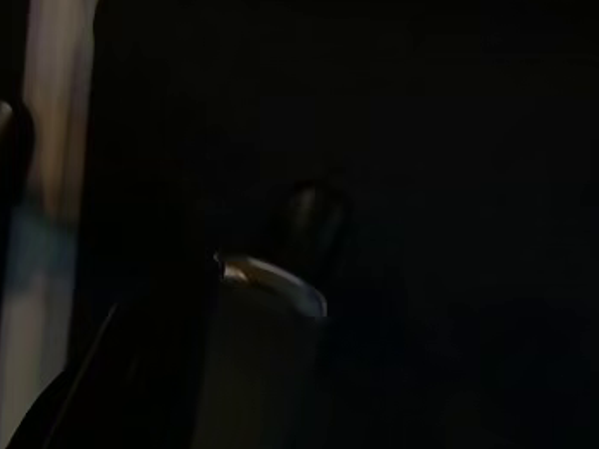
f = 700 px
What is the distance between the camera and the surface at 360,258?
~0.691 m
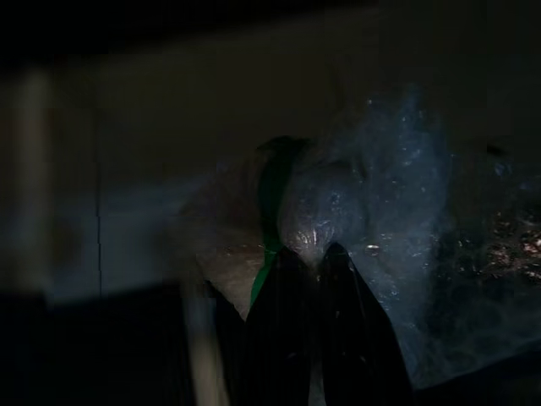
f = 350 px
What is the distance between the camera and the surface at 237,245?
~0.132 m
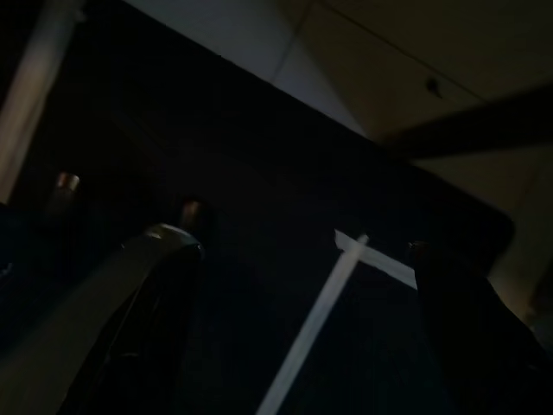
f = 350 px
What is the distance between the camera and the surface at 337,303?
~0.714 m
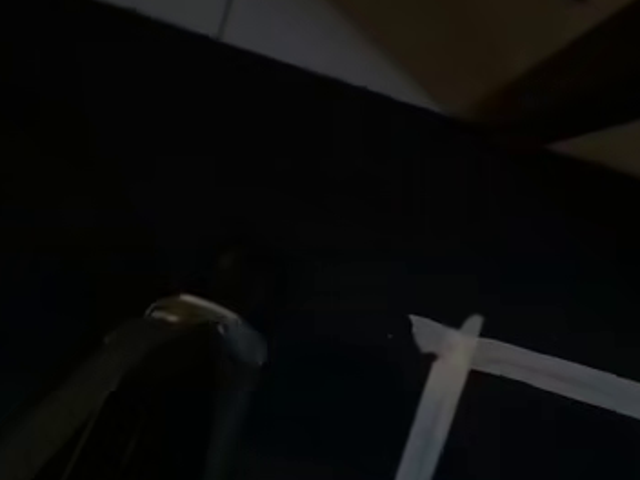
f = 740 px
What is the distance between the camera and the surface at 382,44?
~0.672 m
